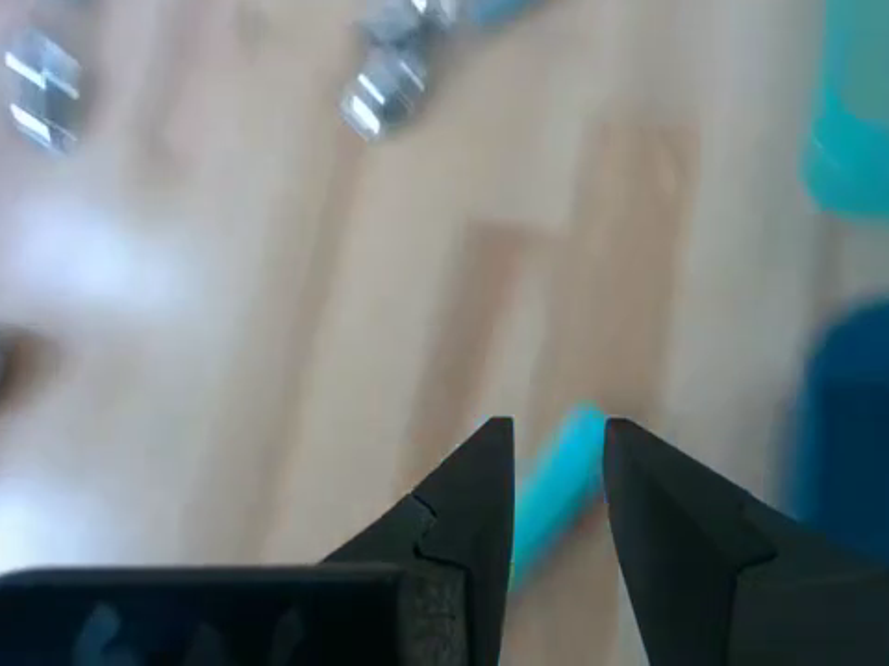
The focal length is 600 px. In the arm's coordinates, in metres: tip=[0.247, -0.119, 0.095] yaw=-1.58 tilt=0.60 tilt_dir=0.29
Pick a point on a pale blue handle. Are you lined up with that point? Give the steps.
Pale blue handle: pixel (545, 498)
Where the gripper would land if lowered vertically: (592, 457)
Offset right in the picture ≈ -0.017 m
Offset up in the picture ≈ -0.014 m
Picture right, in the arm's axes = (cos(yaw), sin(yaw)) = (cos(-1.58), sin(-1.58)) = (-0.009, -1.000)
Picture up, in the arm's axes = (-sin(yaw), cos(yaw)) = (1.000, -0.009)
Move = offset right * picture right + offset up * picture up = -0.017 * (-0.009, -1.000) + (-0.014) * (1.000, -0.009) = (-0.014, 0.017) m
New position = tip + move = (0.247, -0.119) + (-0.014, 0.017) = (0.233, -0.102) m
Length of the move = sqrt((-0.014)^2 + 0.017^2) = 0.022 m
Lined up (within 0.02 m)? 0.022 >= 0.02, so no
